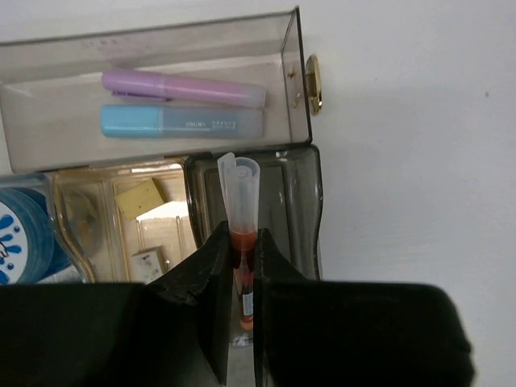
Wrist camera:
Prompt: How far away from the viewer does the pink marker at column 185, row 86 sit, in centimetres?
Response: ~22.4 cm

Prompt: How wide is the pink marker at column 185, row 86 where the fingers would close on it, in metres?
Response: ~0.017 m

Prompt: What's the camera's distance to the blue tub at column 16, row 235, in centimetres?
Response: ~17.5 cm

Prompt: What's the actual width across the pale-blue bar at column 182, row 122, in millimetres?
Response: ~23 mm

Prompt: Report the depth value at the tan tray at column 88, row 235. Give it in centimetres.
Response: ~22.7 cm

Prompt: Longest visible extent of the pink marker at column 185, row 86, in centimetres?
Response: ~11.7 cm

